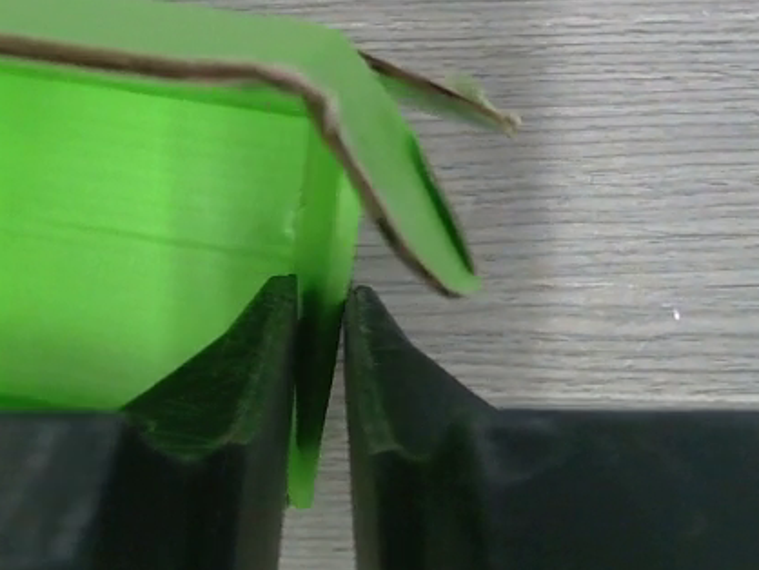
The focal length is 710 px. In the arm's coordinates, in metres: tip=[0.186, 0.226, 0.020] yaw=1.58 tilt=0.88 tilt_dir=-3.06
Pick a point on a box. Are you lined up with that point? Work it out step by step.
Box: at (24, 189)
Going straight down, the gripper lands at: (318, 302)
Error right in the picture ~ -0.067 m
Error up in the picture ~ 0.023 m
Picture right, in the arm's axes = (cos(yaw), sin(yaw)) = (cos(1.58), sin(1.58)) = (-0.009, 1.000)
Picture up, in the arm's axes = (-sin(yaw), cos(yaw)) = (-1.000, -0.009)
Move = error right * picture right + error up * picture up = -0.067 * (-0.009, 1.000) + 0.023 * (-1.000, -0.009) = (-0.022, -0.067) m
Target = tip + move = (0.186, 0.226) + (-0.022, -0.067) = (0.164, 0.159) m
Length of the move = sqrt((-0.022)**2 + (-0.067)**2) = 0.071 m
Lined up (within 0.02 m)? 0.071 >= 0.02, so no
